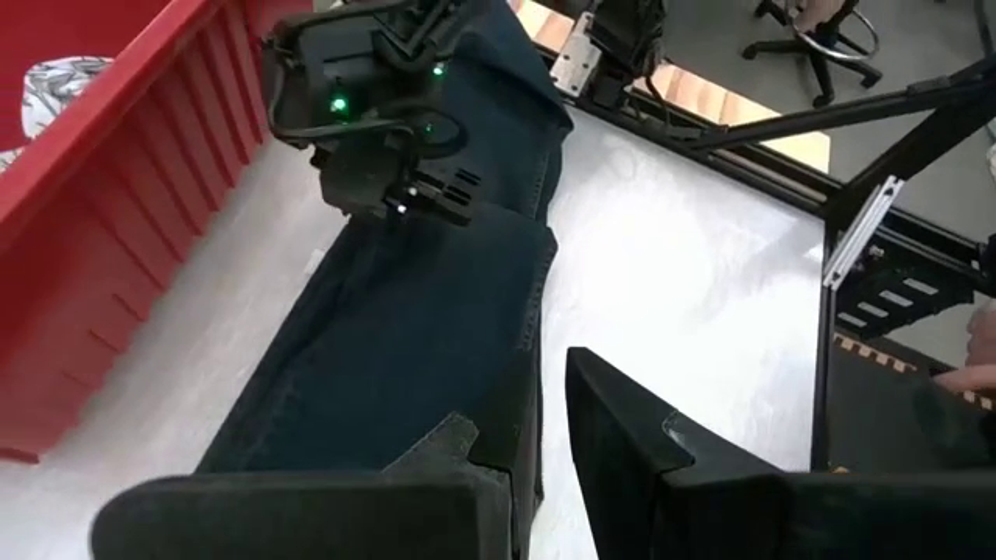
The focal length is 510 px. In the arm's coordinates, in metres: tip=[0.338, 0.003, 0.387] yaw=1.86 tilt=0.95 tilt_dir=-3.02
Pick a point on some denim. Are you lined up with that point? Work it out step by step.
Denim: at (413, 319)
Spot straight below the gripper: (409, 551)
Gap right in the picture ≈ -0.020 m
Gap up in the picture ≈ 0.196 m
Picture right, in the arm's axes = (cos(yaw), sin(yaw)) = (cos(1.86), sin(1.86)) = (-0.285, 0.958)
Picture up, in the arm's axes = (-sin(yaw), cos(yaw)) = (-0.958, -0.285)
Move = gap right * picture right + gap up * picture up = -0.020 * (-0.285, 0.958) + 0.196 * (-0.958, -0.285) = (-0.182, -0.075) m
Goal = tip + move = (0.338, 0.003) + (-0.182, -0.075) = (0.156, -0.072) m
Distance to move = sqrt((-0.182)^2 + (-0.075)^2) = 0.197 m
Lined up (within 0.02 m)? 0.197 >= 0.02, so no
